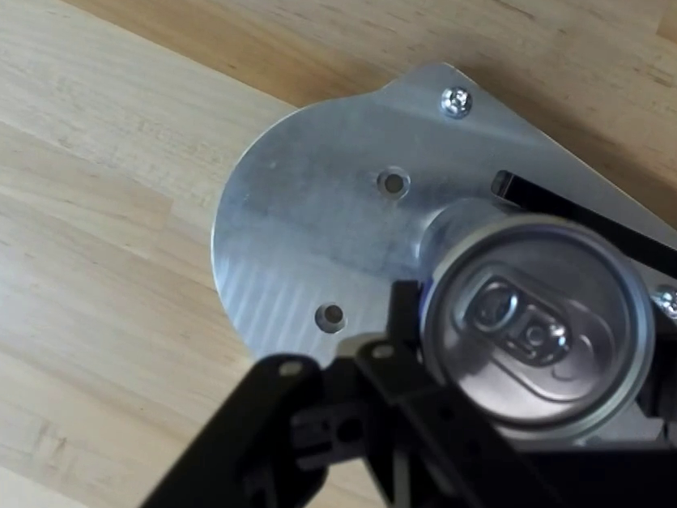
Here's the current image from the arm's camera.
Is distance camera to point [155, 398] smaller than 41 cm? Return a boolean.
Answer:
True
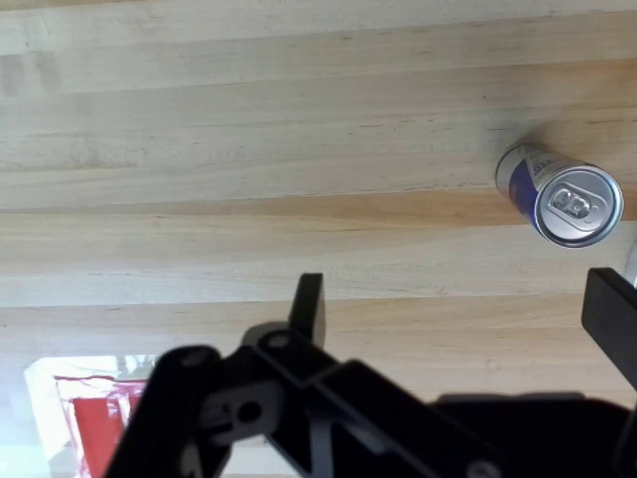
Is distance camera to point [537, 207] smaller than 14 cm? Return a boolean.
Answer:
False
